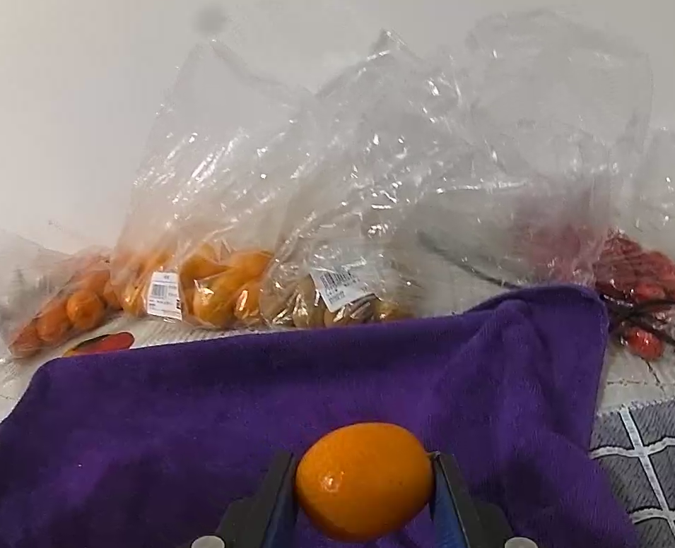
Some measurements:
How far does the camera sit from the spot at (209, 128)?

Roughly 0.317 m from the viewpoint.

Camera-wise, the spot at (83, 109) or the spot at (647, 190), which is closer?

The spot at (647, 190) is in front.

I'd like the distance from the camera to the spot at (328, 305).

Somewhere near 0.286 m.

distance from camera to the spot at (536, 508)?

0.130 m or so.

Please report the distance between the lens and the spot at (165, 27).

The depth is 0.337 m.

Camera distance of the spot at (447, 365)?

I'd estimate 0.217 m.

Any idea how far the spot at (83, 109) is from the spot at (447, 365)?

approx 0.432 m

